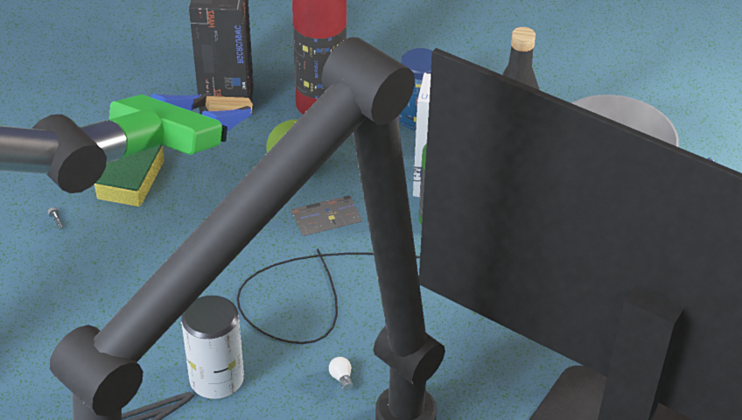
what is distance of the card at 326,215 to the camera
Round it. 6 feet.
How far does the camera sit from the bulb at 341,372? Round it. Approximately 5 feet.
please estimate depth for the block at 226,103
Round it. Looks like 5 feet.
